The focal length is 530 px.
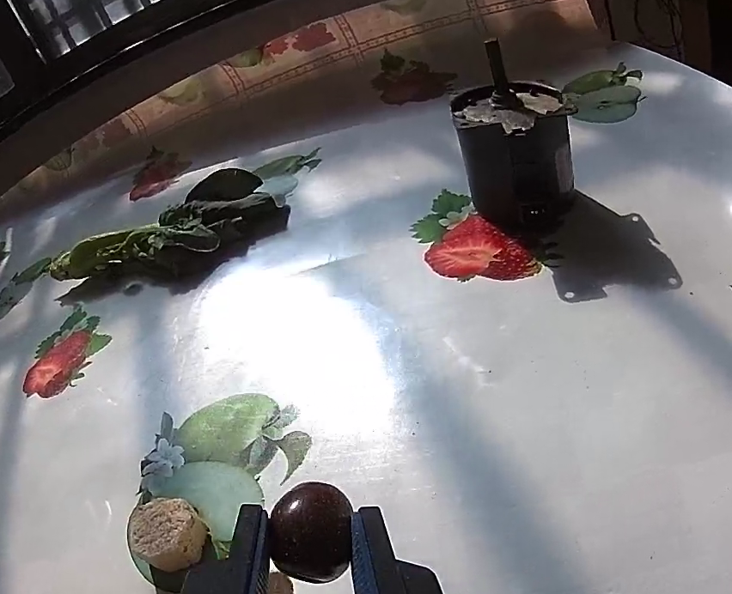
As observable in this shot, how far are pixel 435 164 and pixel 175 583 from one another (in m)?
0.279

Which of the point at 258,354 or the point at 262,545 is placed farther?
the point at 258,354

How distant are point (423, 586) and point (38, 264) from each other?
49.9 cm

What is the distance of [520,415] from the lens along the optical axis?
0.567 ft

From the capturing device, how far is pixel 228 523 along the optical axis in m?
0.170

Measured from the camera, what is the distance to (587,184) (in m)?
0.271

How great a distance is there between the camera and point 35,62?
108.3 cm

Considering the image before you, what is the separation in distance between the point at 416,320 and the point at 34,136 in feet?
4.051

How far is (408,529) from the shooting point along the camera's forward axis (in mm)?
152

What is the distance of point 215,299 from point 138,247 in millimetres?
91

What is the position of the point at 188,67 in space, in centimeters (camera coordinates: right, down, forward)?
(-36.4, -51.4, 102.8)

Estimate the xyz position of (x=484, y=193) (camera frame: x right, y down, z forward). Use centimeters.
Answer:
(6.0, -5.3, 26.0)

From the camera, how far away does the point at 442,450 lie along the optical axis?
17.2 centimetres

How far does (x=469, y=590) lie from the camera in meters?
0.131

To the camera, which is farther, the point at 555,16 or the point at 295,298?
the point at 555,16

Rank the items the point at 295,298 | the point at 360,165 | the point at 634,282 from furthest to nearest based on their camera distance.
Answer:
the point at 360,165 → the point at 295,298 → the point at 634,282

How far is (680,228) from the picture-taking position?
0.730 feet

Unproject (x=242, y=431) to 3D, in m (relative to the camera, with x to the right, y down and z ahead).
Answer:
(-0.049, 0.054, 0.203)

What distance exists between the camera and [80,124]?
1.064m

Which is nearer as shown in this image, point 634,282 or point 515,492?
point 515,492

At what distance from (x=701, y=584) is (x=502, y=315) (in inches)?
5.12

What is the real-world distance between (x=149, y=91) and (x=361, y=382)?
108.5cm

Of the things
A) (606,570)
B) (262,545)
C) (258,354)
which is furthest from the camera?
(258,354)
